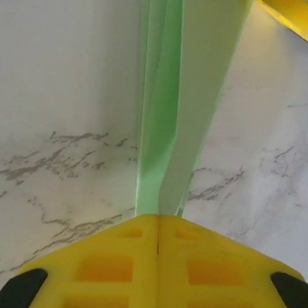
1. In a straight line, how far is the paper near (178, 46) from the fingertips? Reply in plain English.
Straight-line range from the fingertips to the paper near (178, 46): 5.2 cm.
